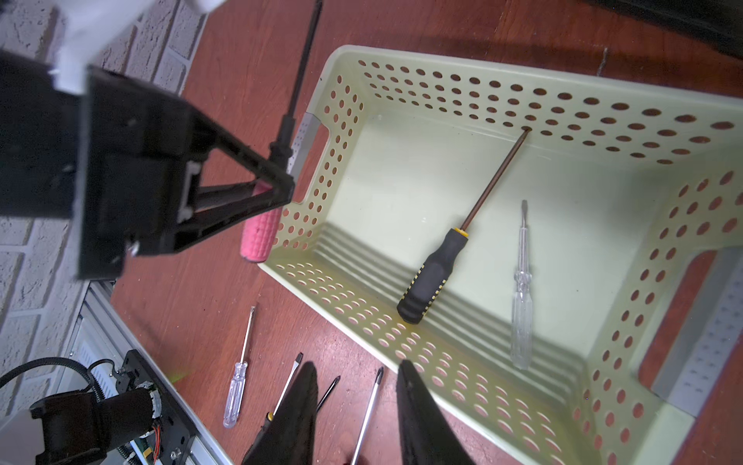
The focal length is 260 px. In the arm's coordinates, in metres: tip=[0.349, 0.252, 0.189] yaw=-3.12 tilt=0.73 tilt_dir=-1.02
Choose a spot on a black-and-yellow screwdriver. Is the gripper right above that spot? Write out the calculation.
Black-and-yellow screwdriver: at (426, 281)
Going straight down, the gripper lands at: (437, 313)
Offset right in the image ≈ -0.004 m
Offset up in the image ≈ 0.028 m
Image right, in the arm's axes = (cos(yaw), sin(yaw)) = (cos(-3.12), sin(-3.12)) = (-1.000, -0.022)
Image up, in the arm's axes = (-sin(yaw), cos(yaw)) = (0.022, -1.000)
Move = offset right · image right + offset up · image up = -0.004 · (-1.000, -0.022) + 0.028 · (0.022, -1.000) = (0.005, -0.028) m
Goal = tip + move = (0.349, 0.252) + (0.005, -0.028) = (0.354, 0.224) m
Length of the move = √(0.005² + (-0.028)²) = 0.028 m
Lined up (within 0.02 m)? 0.028 ≥ 0.02, so no
